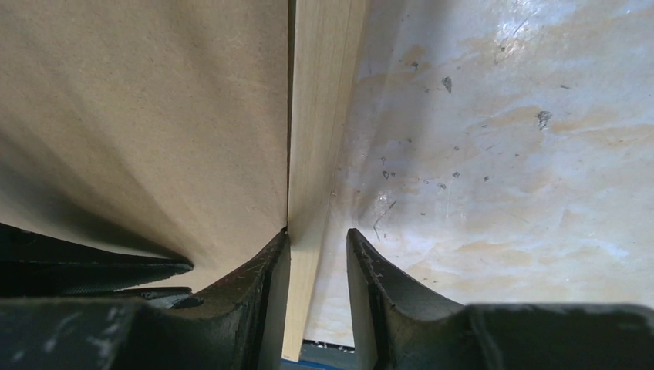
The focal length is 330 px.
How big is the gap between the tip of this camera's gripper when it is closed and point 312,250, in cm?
2.0

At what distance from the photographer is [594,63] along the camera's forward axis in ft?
0.267

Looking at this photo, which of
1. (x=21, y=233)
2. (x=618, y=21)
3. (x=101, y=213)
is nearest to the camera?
(x=618, y=21)

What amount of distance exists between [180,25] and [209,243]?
0.119 meters

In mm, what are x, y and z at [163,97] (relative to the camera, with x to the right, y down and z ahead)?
(-55, -30, 112)

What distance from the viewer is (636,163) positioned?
0.328 ft

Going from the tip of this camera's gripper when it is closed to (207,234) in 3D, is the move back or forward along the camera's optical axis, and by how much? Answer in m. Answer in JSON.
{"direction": "forward", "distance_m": 0.026}

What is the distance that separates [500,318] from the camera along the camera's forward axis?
0.106ft

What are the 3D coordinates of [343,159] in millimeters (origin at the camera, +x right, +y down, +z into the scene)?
(6, -10, 124)

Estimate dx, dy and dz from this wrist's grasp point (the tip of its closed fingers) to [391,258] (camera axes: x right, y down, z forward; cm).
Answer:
(3.6, 1.6, 2.0)

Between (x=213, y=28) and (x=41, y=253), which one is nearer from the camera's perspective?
(x=213, y=28)

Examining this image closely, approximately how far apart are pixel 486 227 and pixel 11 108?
0.194 m

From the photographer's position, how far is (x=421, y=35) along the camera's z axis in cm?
8.5

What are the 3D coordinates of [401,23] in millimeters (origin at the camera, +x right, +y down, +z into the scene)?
(19, -41, 84)

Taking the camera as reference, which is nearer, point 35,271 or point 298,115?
point 298,115

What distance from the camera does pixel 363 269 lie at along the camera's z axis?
96mm

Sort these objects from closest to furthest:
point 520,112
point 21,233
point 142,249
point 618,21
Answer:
point 618,21 < point 520,112 < point 21,233 < point 142,249

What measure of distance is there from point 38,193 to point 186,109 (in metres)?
0.125

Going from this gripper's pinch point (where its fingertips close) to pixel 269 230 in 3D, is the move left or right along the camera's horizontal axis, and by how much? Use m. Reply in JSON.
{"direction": "left", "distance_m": 0.024}

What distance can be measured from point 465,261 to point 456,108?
0.290 ft

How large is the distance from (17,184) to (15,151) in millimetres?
34

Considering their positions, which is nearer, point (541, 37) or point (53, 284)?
point (541, 37)

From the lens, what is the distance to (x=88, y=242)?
0.692 feet

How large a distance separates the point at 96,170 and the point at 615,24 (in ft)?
0.615

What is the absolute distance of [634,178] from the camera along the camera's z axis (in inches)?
4.10

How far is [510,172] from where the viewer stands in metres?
0.113

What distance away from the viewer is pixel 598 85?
85 millimetres
